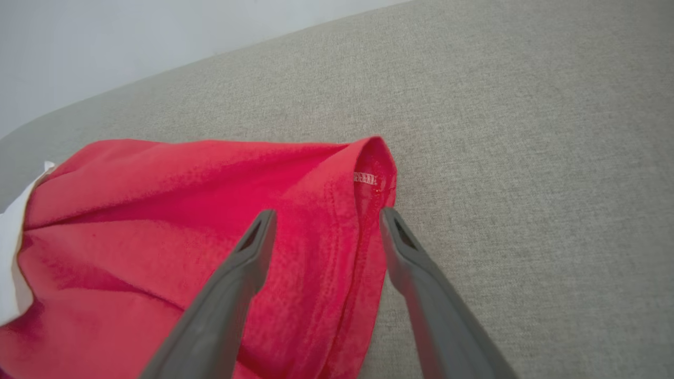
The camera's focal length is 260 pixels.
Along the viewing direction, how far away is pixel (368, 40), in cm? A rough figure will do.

24 centimeters

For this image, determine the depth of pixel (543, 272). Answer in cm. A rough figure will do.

12 centimeters

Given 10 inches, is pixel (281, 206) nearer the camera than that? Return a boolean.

true

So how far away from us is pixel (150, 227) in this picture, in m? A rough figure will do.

0.16 meters

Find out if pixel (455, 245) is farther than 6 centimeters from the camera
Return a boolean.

true

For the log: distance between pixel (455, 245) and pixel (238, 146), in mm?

142 millimeters

